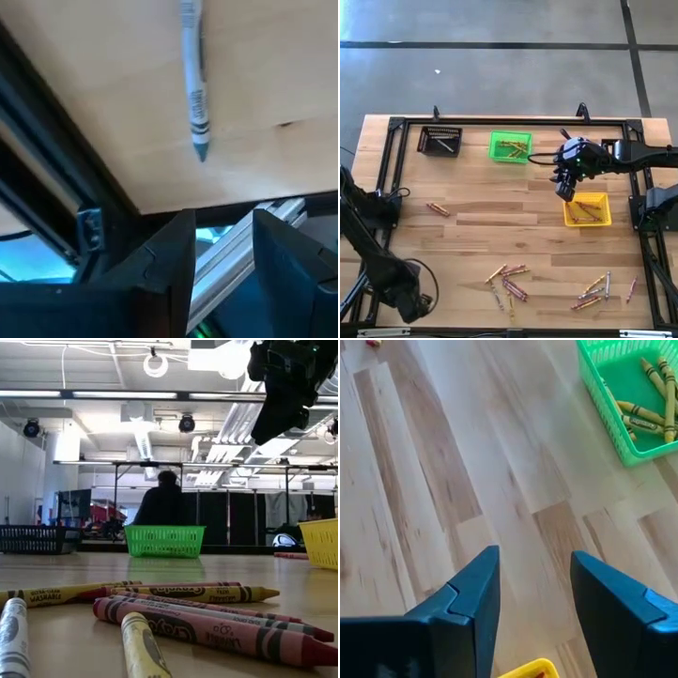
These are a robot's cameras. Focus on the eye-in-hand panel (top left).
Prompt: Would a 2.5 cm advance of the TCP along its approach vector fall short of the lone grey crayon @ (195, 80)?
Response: Yes

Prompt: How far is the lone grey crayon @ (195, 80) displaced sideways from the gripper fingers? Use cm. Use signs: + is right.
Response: -1.2

